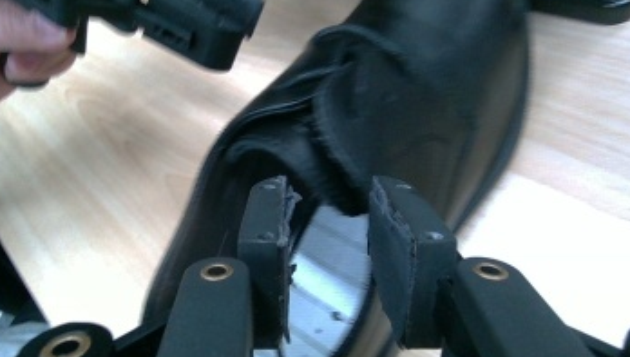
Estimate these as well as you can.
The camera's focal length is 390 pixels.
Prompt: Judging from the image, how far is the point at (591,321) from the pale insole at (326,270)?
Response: 11.4 centimetres.

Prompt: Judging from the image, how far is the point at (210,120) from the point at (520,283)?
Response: 24.8 centimetres.

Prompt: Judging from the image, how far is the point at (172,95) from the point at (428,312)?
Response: 28.2 centimetres.

